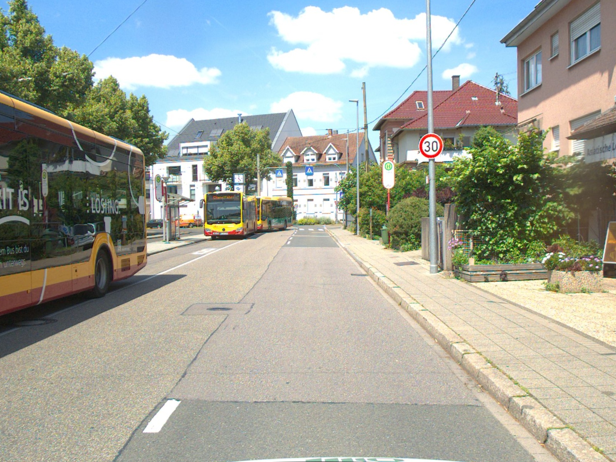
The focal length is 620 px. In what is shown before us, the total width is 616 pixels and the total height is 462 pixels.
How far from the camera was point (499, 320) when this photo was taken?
8684 millimetres

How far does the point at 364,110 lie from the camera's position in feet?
142

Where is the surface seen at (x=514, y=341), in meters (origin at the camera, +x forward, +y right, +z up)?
(7.41, 2.47, -1.26)

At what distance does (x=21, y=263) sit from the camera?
9013mm

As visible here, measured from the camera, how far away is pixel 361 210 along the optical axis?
4096 centimetres

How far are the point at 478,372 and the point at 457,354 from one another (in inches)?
34.9

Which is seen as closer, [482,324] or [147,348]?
[147,348]

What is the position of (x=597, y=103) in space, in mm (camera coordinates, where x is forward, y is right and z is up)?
(16475, 7760, 3256)

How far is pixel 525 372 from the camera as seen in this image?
19.3ft

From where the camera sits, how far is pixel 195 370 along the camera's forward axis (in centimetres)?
647

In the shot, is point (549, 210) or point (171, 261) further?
point (171, 261)

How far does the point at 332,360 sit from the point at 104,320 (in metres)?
4.29

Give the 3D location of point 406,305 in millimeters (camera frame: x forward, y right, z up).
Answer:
(11180, 1780, -1284)

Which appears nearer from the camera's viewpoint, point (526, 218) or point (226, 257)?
point (526, 218)

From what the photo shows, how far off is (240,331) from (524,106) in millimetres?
16976

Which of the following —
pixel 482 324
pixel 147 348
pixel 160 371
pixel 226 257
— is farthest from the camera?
pixel 226 257

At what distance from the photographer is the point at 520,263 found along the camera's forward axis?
13422 millimetres

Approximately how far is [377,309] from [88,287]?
209 inches

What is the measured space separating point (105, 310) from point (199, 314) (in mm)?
1851

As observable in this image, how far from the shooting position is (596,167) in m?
13.9

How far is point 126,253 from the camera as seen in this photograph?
1372 centimetres

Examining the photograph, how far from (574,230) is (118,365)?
459 inches

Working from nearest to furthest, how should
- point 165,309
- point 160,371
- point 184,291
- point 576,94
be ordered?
1. point 160,371
2. point 165,309
3. point 184,291
4. point 576,94
